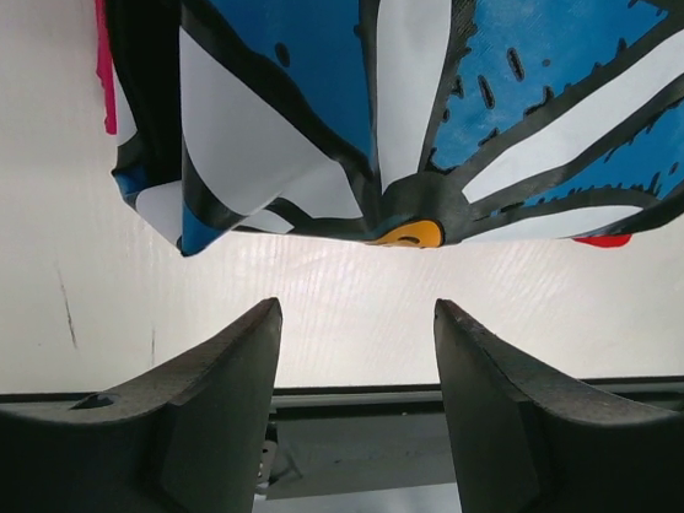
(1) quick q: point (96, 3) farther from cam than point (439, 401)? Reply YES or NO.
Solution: NO
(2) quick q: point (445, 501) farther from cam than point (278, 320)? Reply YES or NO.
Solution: YES
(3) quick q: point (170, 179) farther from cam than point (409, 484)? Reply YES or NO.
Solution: NO
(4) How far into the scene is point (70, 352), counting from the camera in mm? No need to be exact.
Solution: approximately 273mm
